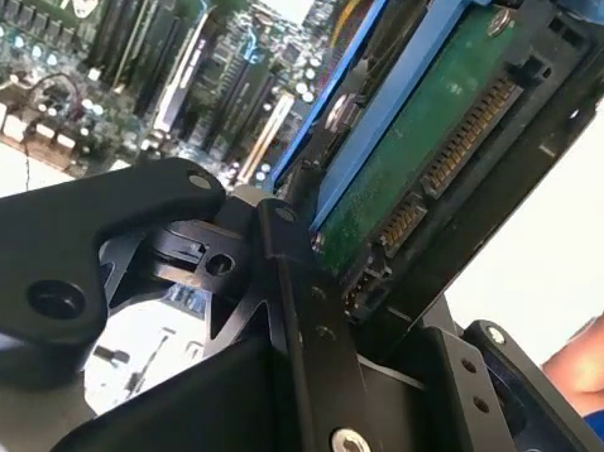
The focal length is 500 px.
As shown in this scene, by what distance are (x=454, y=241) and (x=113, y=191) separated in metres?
0.07

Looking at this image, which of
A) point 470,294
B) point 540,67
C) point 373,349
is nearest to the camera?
point 540,67

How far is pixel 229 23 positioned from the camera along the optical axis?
39.2 cm

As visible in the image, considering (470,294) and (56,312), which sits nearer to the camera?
(56,312)

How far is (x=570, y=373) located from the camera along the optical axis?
2.567 ft

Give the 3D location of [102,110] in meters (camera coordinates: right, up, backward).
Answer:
(-0.169, 0.098, -0.430)

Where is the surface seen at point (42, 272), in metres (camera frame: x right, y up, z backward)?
(-0.037, -0.007, -0.072)

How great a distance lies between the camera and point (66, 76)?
41.5cm

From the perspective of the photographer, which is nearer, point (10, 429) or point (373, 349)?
point (10, 429)

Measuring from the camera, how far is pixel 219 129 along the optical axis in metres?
0.43

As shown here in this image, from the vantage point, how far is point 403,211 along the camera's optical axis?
0.10 m

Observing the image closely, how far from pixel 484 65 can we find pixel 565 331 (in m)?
0.57

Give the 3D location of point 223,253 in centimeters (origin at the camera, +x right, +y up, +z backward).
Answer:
(-1.7, -0.6, -10.9)

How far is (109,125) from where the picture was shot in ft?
1.44

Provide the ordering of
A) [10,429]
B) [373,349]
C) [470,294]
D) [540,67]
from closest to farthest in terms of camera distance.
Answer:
[10,429], [540,67], [373,349], [470,294]

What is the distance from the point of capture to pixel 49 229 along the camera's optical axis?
3.12 inches

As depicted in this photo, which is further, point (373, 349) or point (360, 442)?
point (373, 349)

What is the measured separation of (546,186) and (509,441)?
1.471 feet

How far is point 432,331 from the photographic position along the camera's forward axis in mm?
105

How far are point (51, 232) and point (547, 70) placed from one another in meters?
0.09

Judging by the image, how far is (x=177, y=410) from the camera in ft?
0.22

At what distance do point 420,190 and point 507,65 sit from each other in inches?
1.12

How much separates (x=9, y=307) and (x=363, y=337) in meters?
0.07
